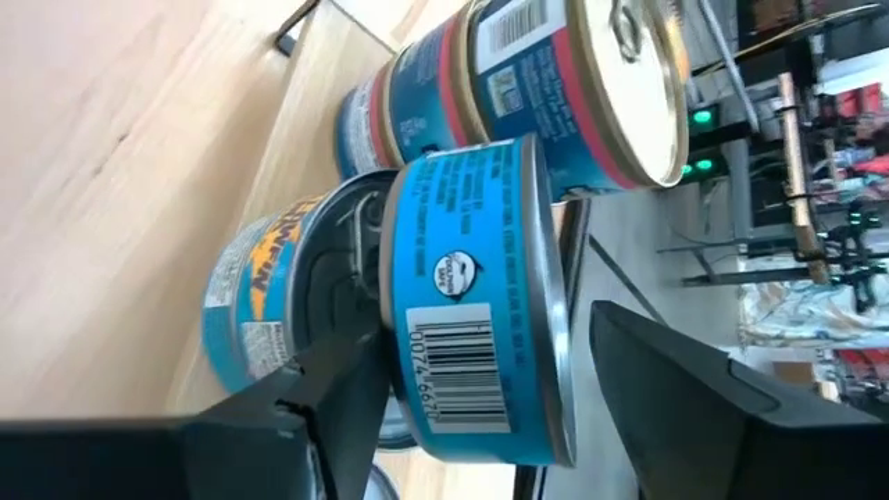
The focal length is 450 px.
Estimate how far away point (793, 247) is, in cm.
273.5
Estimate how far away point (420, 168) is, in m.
0.11
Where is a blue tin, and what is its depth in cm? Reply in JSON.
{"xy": [472, 300], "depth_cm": 8.8}
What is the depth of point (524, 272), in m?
0.09
